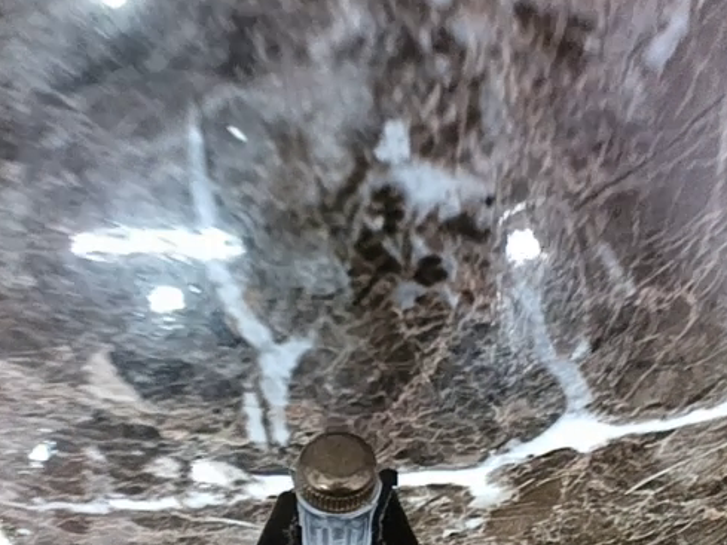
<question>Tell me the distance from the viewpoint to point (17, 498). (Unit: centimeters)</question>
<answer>13.0</answer>
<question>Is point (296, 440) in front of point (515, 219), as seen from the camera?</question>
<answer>No</answer>
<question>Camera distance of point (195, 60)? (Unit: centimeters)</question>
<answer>6.9</answer>
